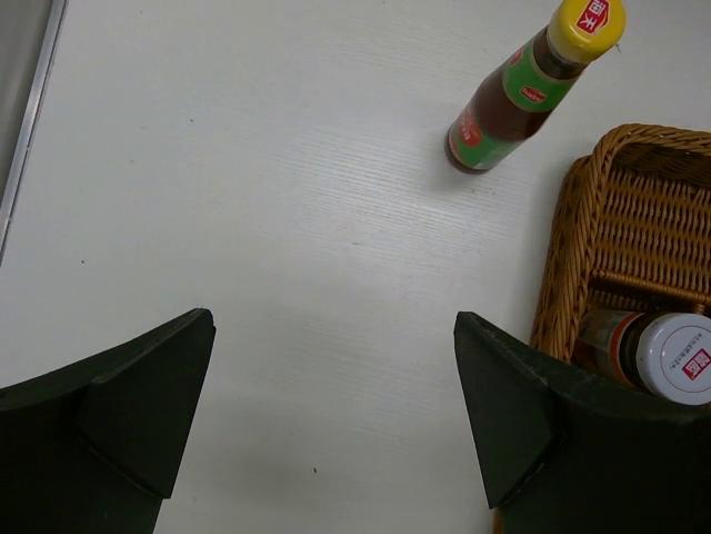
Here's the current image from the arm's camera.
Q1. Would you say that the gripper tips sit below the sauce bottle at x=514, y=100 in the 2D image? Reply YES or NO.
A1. YES.

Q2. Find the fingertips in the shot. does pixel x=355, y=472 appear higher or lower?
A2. Lower.

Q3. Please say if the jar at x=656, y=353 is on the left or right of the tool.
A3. Right.

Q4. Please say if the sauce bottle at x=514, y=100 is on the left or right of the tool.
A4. Right.

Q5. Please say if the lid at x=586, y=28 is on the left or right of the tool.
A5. Right.

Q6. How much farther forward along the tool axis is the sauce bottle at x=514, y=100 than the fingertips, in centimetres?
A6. About 16.9cm.

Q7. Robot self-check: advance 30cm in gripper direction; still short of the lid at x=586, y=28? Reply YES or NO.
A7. NO.

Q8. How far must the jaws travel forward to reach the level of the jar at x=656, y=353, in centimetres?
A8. About 5.9cm.

